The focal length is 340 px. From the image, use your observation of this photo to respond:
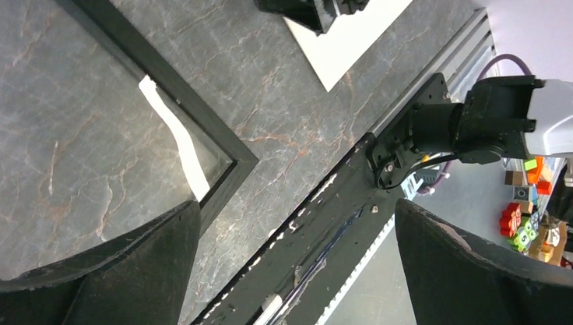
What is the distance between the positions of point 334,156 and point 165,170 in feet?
0.60

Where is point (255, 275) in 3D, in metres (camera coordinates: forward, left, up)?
(0.313, 0.028, -0.105)

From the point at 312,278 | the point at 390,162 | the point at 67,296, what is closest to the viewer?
the point at 67,296

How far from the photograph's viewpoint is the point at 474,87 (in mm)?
367

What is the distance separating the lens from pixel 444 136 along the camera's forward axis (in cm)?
39.7

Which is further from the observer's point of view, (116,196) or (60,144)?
(116,196)

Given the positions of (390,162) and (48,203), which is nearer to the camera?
(48,203)

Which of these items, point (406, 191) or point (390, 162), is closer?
point (390, 162)

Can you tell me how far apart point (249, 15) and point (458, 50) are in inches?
15.49

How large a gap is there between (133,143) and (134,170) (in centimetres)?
1.9

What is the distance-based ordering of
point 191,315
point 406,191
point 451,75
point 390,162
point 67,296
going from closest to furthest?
point 67,296, point 191,315, point 390,162, point 406,191, point 451,75

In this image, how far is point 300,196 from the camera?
1.122 ft

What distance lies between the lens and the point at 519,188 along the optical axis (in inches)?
27.79

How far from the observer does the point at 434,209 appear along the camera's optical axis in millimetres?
505

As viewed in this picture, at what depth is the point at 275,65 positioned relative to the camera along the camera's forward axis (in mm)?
315

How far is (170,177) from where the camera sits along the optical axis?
26.1 cm

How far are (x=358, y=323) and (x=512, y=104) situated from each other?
11.98 inches

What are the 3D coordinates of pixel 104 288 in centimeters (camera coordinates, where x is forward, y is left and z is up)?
(7.8, 4.2, -2.9)

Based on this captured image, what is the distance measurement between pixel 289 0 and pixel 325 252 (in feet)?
0.82

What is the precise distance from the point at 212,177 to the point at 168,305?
0.564 ft

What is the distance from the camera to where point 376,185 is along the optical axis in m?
0.41

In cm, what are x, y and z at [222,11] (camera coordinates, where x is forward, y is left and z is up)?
(27.9, 5.2, 12.4)

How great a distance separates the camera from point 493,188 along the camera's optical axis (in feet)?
2.12
